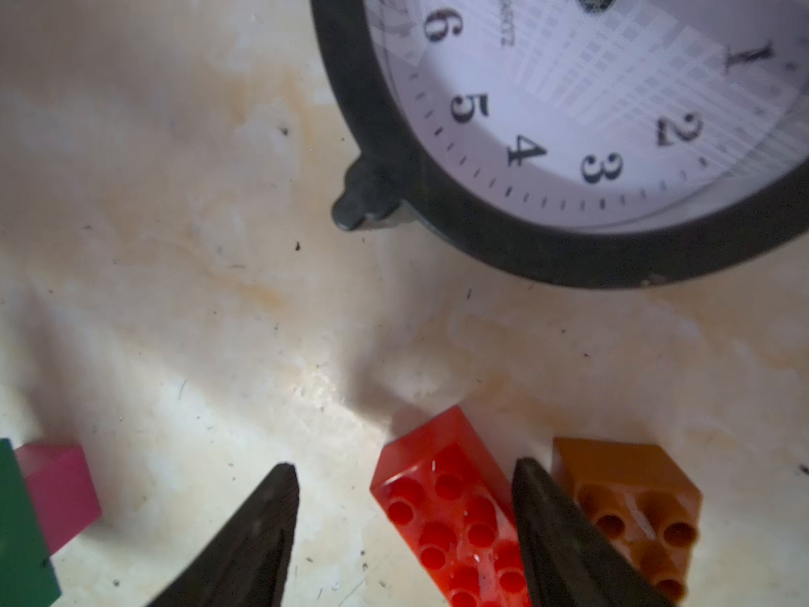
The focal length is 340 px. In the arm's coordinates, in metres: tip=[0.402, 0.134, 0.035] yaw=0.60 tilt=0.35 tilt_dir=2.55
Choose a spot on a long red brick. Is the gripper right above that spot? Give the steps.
Long red brick: at (448, 510)
Spot straight below the gripper: (403, 481)
Error right in the picture: about 0.014 m
Error up in the picture: about -0.007 m
Picture right, in the arm's axes = (cos(yaw), sin(yaw)) = (cos(0.60), sin(0.60)) = (0.825, 0.565)
Picture up, in the arm's axes = (-sin(yaw), cos(yaw)) = (-0.565, 0.825)
Move = error right * picture right + error up * picture up = 0.014 * (0.825, 0.565) + (-0.007) * (-0.565, 0.825) = (0.016, 0.002) m
Goal = tip + move = (0.402, 0.134) + (0.016, 0.002) = (0.418, 0.136) m
Length of the move = sqrt(0.016^2 + 0.002^2) = 0.016 m
Lined up (within 0.02 m)? 0.016 < 0.02, so yes
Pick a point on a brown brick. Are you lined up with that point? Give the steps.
Brown brick: at (632, 500)
Spot straight below the gripper: (403, 481)
Error right in the picture: about 0.061 m
Error up in the picture: about 0.003 m
Picture right, in the arm's axes = (cos(yaw), sin(yaw)) = (cos(0.60), sin(0.60)) = (0.825, 0.565)
Picture up, in the arm's axes = (-sin(yaw), cos(yaw)) = (-0.565, 0.825)
Move = error right * picture right + error up * picture up = 0.061 * (0.825, 0.565) + 0.003 * (-0.565, 0.825) = (0.049, 0.037) m
Goal = tip + move = (0.402, 0.134) + (0.049, 0.037) = (0.451, 0.171) m
Length of the move = sqrt(0.049^2 + 0.037^2) = 0.061 m
Lined up (within 0.02 m)? 0.061 >= 0.02, so no
